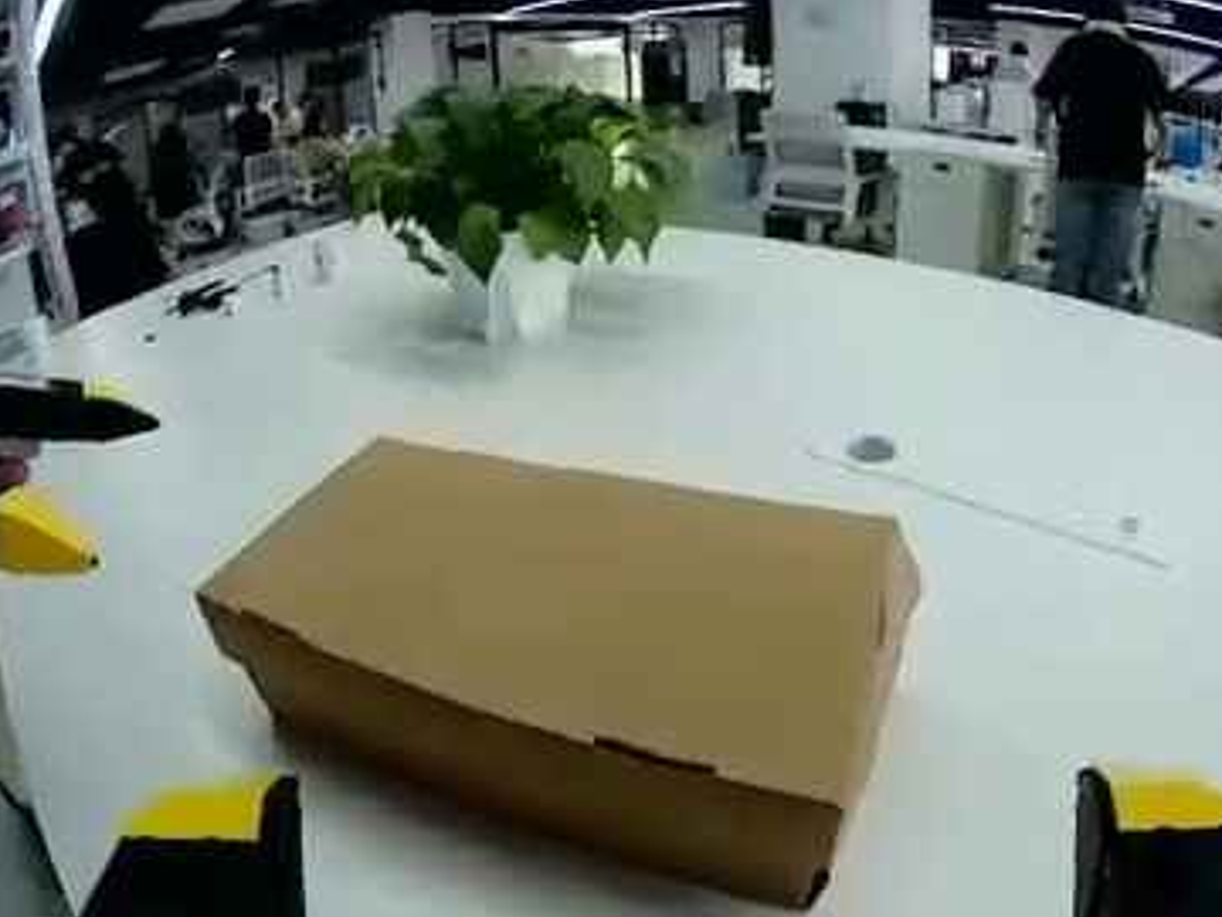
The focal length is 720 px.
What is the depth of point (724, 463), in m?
0.54
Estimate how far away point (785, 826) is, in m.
0.21
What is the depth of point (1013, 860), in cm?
24.8
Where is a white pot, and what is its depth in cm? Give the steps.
Pixel: (527, 297)
Edge pixels: (455, 303), (573, 271)
Size in pixels = √((573 − 455)² + (303 − 271)²) = 122 px
Real size ≈ 14.6 cm
Distance = focal length × real size / size in pixels = 720 × 14.6 / 122 = 86.2 cm
